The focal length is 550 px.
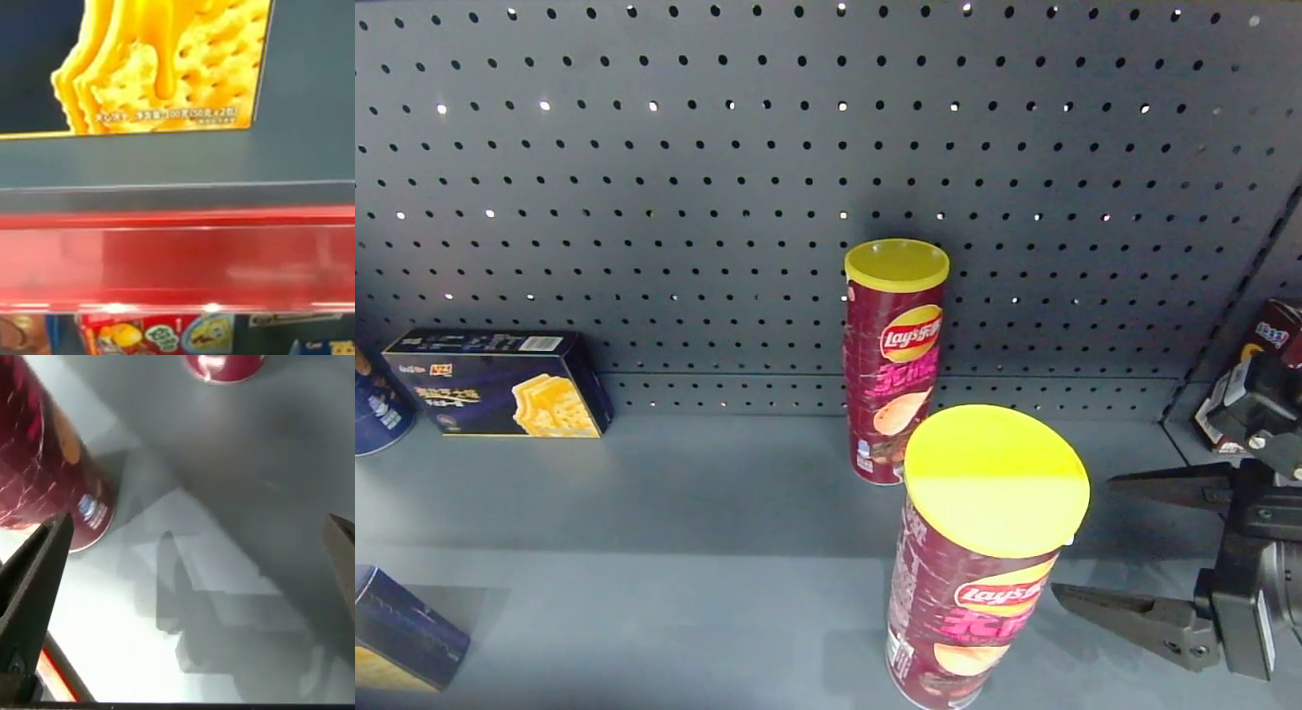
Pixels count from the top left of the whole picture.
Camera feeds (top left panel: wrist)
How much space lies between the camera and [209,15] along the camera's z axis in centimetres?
17.6

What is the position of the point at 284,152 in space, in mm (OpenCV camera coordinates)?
(39, -9, 211)

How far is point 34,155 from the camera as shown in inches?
8.21

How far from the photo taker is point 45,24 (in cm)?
17.6

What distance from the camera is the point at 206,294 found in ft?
0.712

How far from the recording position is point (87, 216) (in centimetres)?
19.9

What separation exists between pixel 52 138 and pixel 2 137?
0.068 feet

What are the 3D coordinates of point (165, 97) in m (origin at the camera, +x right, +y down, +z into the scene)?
(-0.005, -0.029, 0.201)

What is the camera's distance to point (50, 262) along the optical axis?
204mm

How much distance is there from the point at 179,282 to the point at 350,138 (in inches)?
3.36

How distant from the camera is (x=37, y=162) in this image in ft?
0.677

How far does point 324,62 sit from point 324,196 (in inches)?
2.79

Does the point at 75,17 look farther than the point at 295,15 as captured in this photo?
No

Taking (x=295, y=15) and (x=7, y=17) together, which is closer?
(x=7, y=17)

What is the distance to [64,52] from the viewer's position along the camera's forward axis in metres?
0.185

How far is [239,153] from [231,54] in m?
0.039
